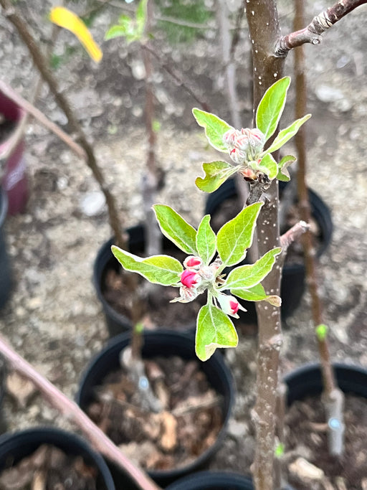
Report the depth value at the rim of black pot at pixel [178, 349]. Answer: about 1.34 m
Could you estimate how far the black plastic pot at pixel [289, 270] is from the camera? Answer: about 1.38 m
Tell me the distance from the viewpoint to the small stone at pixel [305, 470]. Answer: about 1.16 m
